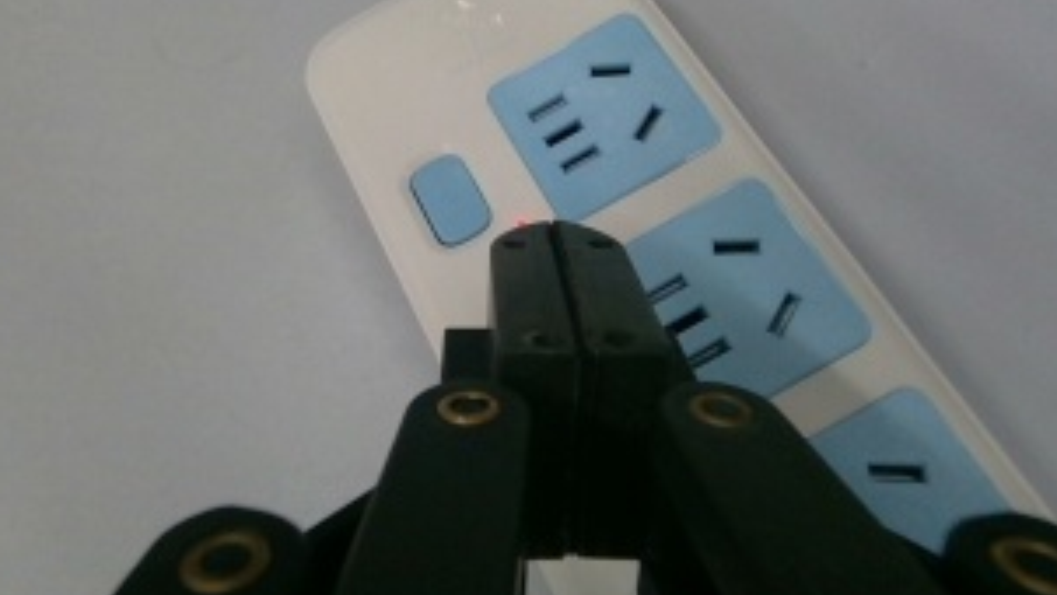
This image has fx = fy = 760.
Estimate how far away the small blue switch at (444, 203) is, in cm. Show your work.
Physical size ≈ 1.1 cm
Edge pixels: (424, 213), (478, 187)
Size in the image = sqrt((478 - 424)^2 + (213 - 187)^2) = 60 px
Distance = focal length * physical size / size in the image = 760 * 1.1 / 60 = 13.9 cm
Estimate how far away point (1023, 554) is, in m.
0.06
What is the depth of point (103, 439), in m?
0.18
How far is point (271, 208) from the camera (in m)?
0.19
